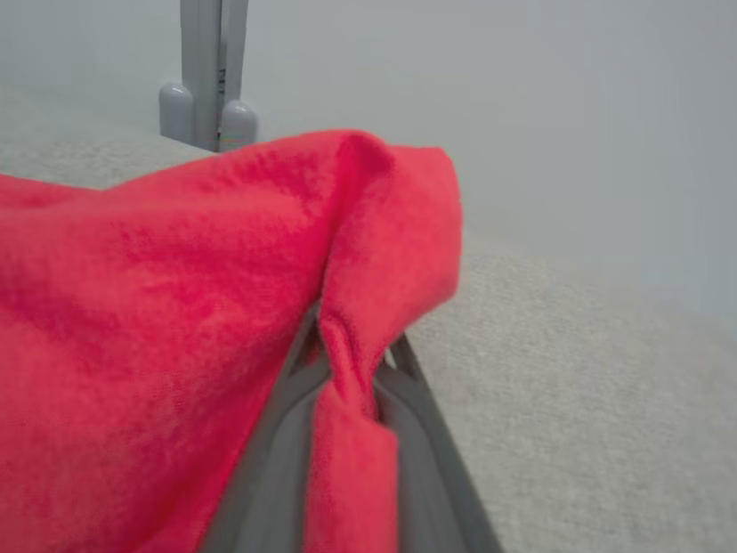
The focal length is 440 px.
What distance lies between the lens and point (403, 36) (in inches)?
15.51

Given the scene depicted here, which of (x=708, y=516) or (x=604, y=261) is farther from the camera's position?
(x=604, y=261)

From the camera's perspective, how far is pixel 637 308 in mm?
233

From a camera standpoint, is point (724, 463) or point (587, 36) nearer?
point (724, 463)

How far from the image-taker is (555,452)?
14.8 cm

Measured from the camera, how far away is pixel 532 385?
6.58 inches

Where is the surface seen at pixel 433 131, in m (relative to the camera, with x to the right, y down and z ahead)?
(0.065, -0.150, 0.451)

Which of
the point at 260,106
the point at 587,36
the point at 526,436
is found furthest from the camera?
the point at 260,106

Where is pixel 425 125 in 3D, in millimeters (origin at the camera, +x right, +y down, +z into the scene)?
(57, -155, 449)

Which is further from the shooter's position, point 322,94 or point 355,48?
point 322,94

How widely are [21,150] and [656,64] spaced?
1.508 feet

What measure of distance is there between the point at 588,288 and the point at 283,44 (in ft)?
1.158

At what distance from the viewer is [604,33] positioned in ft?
1.204

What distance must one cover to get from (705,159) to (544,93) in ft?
0.572

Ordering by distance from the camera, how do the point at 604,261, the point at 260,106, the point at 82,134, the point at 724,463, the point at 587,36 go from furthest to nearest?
the point at 604,261 > the point at 260,106 > the point at 587,36 > the point at 82,134 > the point at 724,463

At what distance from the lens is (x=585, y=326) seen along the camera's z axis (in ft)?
0.673

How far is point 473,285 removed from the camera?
0.200 m

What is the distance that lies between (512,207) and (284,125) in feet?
0.886

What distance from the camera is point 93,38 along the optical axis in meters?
0.428

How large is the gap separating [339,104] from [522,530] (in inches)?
16.38

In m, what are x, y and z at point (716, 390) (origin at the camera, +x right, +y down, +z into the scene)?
(0.163, 0.053, 0.203)

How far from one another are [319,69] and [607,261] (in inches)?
15.60

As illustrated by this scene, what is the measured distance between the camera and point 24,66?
0.457 m
